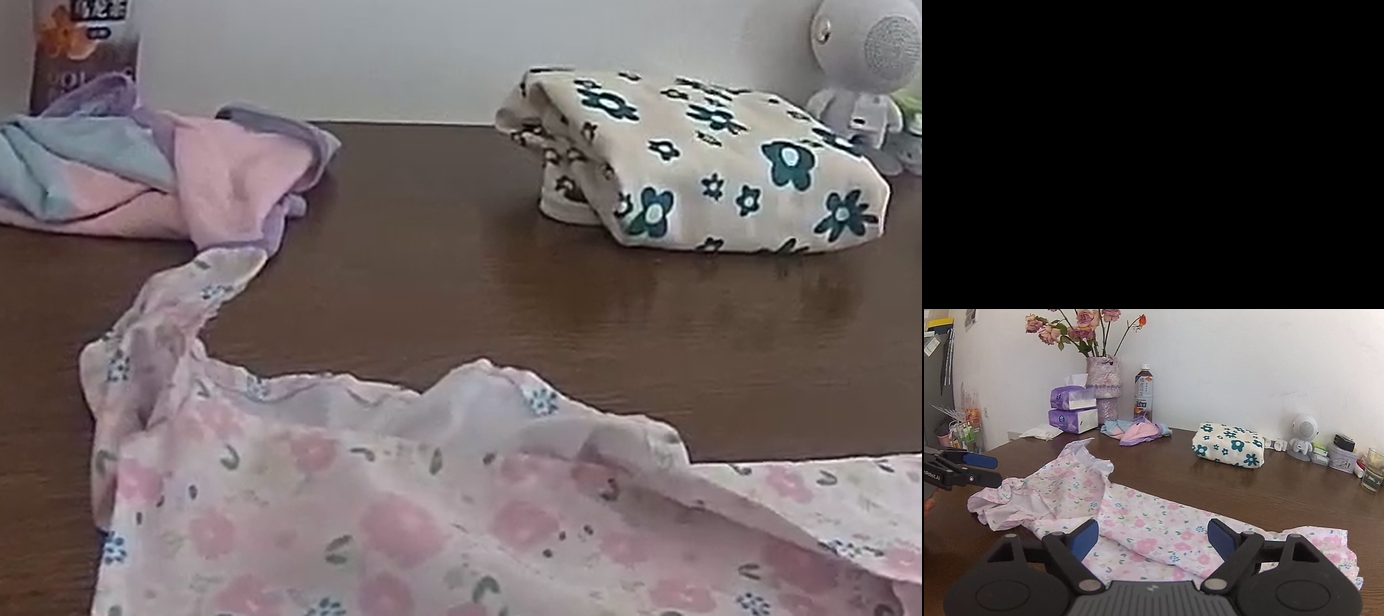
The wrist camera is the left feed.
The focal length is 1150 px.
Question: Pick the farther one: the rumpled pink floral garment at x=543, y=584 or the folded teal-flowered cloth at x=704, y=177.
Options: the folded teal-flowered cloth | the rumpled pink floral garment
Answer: the folded teal-flowered cloth

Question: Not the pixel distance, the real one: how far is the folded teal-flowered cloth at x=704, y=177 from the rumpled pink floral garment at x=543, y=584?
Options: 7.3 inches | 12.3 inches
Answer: 12.3 inches

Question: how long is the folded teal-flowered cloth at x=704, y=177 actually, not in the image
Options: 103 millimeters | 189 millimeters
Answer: 189 millimeters

